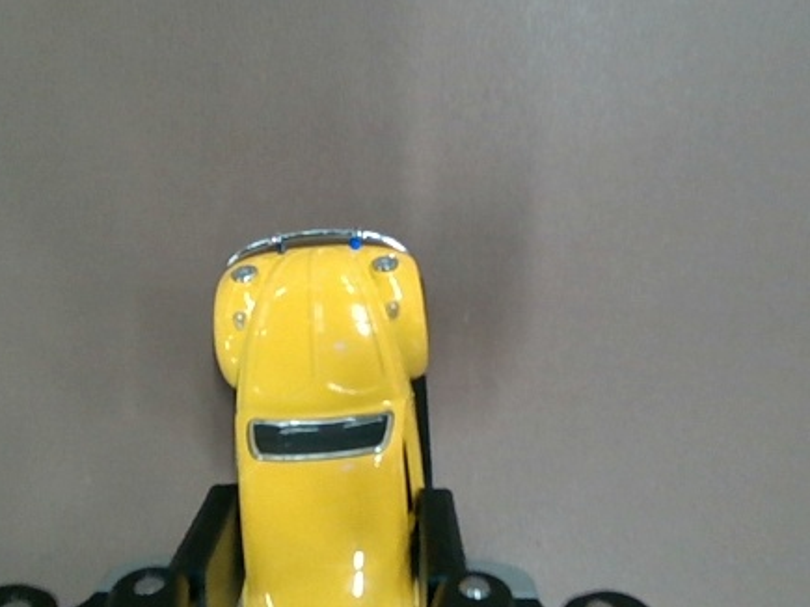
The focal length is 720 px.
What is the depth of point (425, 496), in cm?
15.0
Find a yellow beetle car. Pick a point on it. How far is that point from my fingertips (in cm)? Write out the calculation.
Where the fingertips would meet: at (335, 529), depth ≈ 16.4 cm
Yellow beetle car: at (321, 432), depth ≈ 14.2 cm
Ahead = object depth − fingertip depth = 14.2 − 16.4 = -2.2 cm
Right of the fingertips ≈ -0.1 cm
Down from the fingertips ≈ -2.7 cm
Distance = √(ahead² + right² + down²) = √((-2.2)² + (-0.1)² + (-2.7)²) = 3.5 cm
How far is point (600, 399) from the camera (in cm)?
17.9
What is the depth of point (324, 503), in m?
0.141
